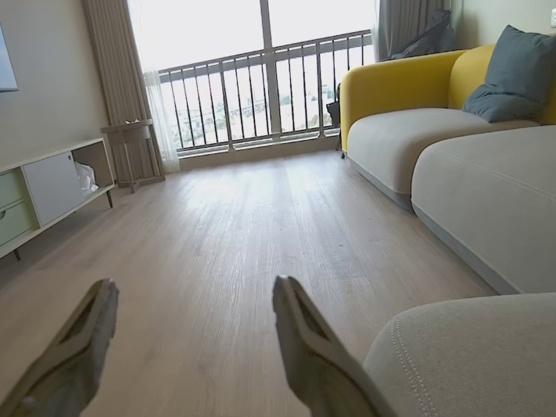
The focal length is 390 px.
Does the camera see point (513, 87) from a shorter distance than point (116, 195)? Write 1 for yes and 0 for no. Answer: 1
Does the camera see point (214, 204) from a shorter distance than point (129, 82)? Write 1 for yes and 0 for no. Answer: 1
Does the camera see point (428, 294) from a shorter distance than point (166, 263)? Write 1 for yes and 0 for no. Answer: 1
